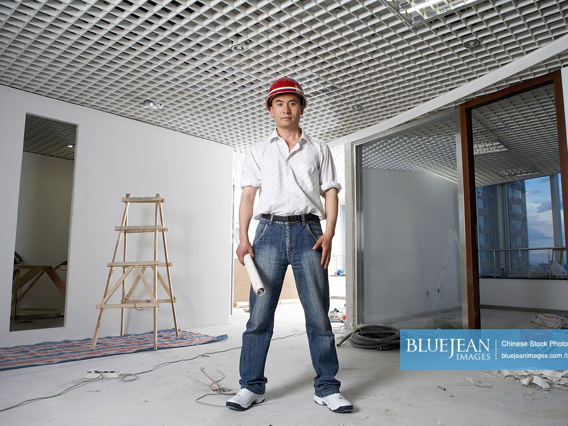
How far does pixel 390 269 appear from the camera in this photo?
456cm

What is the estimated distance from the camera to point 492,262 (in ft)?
24.9

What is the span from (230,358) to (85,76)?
9.00 feet

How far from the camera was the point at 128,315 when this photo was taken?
446 cm

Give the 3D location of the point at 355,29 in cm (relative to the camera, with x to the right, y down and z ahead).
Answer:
(50, -129, 286)

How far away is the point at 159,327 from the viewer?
15.4 ft

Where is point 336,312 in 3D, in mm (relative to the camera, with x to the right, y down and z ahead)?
(812, 1550, 6329)

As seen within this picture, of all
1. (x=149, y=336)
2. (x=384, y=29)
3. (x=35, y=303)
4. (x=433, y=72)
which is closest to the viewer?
(x=384, y=29)

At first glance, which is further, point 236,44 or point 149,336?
point 149,336

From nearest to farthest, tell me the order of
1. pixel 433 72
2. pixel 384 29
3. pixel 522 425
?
pixel 522 425, pixel 384 29, pixel 433 72

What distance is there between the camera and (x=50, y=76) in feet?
12.0

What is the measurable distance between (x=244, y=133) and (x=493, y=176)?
4.52 metres

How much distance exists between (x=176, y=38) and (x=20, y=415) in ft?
8.35

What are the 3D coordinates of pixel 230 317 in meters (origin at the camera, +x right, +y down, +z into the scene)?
(-0.74, 1.45, 5.65)

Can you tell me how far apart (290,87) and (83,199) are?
9.94 ft

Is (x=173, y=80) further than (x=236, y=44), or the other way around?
(x=173, y=80)

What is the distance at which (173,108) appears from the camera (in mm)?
4324

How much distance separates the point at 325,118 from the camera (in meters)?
4.52

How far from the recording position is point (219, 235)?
17.6ft

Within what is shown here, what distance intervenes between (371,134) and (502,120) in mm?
1391

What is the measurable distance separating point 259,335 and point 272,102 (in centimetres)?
124

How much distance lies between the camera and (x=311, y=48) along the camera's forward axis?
313cm

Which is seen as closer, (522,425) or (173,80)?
(522,425)
